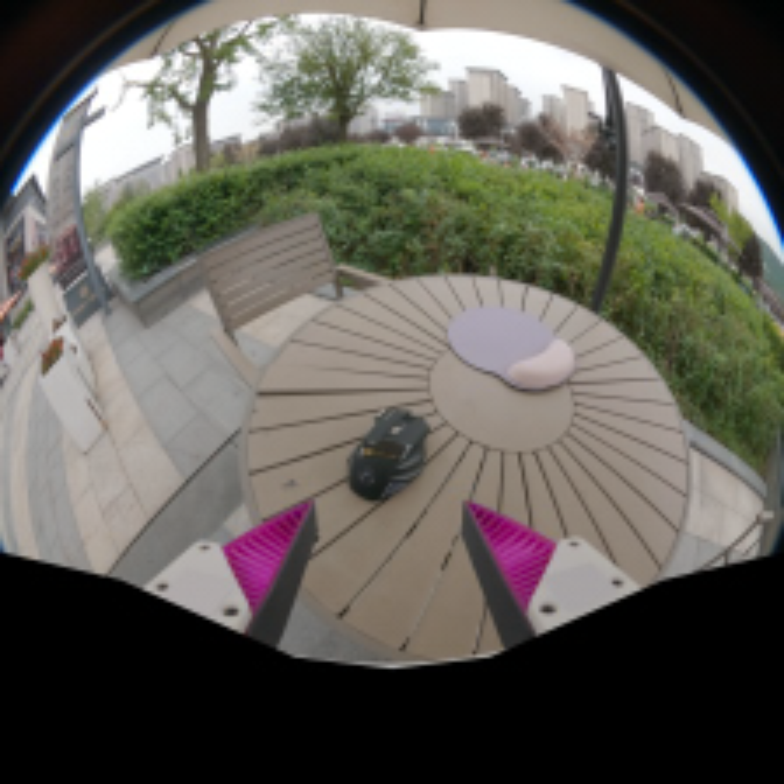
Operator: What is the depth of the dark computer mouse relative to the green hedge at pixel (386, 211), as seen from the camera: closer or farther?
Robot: Closer
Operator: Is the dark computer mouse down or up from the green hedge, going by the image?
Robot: Down
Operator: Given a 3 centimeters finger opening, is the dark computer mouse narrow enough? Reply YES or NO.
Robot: NO
